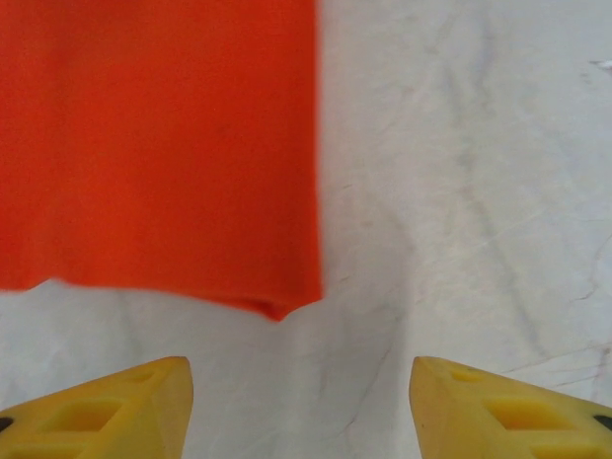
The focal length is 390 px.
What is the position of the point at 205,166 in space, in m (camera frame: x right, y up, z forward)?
(-0.043, 0.027, 0.166)

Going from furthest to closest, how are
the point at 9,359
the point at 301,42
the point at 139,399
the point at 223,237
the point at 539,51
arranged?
the point at 9,359
the point at 223,237
the point at 301,42
the point at 539,51
the point at 139,399

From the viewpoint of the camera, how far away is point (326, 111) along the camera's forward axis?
14.8 cm

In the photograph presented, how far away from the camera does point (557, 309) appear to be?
0.432 ft

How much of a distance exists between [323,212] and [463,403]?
9.7 centimetres

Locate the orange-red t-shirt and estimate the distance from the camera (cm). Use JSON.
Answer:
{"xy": [156, 142], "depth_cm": 17.3}

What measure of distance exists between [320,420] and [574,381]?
0.100 metres

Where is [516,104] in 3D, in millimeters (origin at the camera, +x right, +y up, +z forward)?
(68, 41, 126)

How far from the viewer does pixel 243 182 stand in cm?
16.1

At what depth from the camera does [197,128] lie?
0.164 metres

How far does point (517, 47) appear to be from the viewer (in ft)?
0.404

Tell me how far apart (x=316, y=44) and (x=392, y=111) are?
3.8cm

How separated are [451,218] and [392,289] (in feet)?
0.114

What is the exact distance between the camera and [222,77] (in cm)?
15.7

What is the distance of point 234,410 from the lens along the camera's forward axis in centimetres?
18.9

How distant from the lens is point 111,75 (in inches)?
6.94

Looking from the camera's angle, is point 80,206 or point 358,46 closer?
point 358,46
